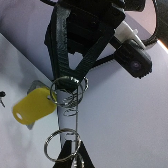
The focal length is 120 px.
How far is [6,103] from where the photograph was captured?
411 mm

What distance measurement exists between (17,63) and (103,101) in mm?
579

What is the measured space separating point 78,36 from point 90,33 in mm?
16

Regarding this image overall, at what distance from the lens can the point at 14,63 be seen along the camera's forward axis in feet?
1.803

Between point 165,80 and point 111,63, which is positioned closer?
point 165,80

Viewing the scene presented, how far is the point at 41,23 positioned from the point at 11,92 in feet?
1.332

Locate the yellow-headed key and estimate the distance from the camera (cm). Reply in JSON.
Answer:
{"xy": [33, 106], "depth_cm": 8.7}

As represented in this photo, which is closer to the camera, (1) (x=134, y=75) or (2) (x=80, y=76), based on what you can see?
(2) (x=80, y=76)

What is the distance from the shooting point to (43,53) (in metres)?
0.742

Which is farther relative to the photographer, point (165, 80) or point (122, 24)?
point (165, 80)

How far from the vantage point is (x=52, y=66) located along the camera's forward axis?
3.79 inches

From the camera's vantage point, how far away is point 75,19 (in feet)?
0.342

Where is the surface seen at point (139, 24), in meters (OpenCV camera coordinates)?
(0.391, -0.414, 0.706)

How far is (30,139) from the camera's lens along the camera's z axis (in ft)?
1.493

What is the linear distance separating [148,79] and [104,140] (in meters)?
0.495

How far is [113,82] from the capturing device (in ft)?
2.738

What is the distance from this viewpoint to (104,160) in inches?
22.97

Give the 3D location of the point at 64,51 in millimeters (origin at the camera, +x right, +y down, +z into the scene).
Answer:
(-15, -26, 91)
